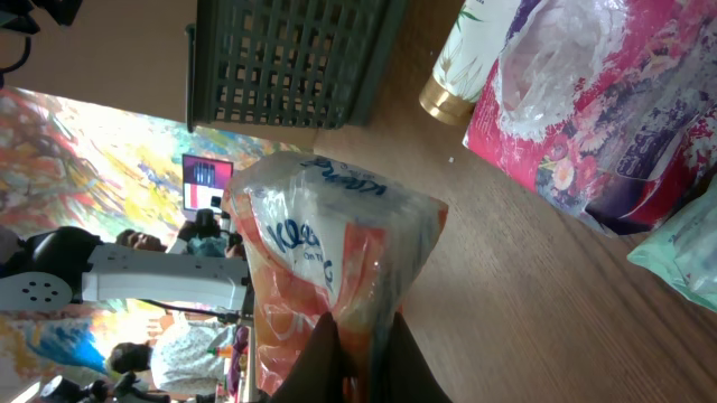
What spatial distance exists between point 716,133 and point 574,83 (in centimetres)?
5.8

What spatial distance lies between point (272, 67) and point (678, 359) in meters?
0.523

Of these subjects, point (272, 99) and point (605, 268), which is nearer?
point (605, 268)

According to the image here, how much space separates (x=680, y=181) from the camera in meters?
0.159

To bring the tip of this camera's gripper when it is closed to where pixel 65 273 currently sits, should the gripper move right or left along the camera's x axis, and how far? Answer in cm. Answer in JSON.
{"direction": "left", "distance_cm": 34.6}

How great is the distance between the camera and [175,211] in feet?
9.634

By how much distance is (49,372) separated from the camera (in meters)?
3.518

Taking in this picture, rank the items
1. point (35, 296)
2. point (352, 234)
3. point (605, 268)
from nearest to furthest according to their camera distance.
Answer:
point (352, 234) < point (605, 268) < point (35, 296)

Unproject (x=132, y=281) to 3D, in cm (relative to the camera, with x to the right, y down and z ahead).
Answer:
(-28.5, 10.4, 46.2)

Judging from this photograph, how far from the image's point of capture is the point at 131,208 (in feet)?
9.359

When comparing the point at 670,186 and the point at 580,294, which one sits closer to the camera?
the point at 670,186

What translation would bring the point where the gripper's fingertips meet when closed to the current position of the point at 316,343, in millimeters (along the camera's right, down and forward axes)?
(-8, -5, -20)

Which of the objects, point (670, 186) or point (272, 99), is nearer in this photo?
point (670, 186)

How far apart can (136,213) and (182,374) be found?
1.294m

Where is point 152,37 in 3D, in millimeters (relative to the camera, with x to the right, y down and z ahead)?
(-414, -333, 738)

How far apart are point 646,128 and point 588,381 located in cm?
15.0

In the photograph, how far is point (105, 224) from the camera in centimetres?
285.5

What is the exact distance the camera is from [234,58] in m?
0.502

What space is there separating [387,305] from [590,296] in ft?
0.633

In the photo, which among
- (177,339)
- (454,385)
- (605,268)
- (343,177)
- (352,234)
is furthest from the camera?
(177,339)

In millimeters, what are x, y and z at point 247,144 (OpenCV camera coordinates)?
(-836, -428, 2811)

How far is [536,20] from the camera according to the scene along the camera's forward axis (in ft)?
0.660

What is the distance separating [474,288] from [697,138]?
199 mm

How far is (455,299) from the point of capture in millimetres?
337

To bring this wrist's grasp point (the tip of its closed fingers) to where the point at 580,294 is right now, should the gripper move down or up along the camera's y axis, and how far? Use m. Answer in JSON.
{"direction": "down", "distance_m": 0.023}

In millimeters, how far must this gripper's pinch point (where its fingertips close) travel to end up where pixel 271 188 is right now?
47

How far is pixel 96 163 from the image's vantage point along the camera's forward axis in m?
2.643
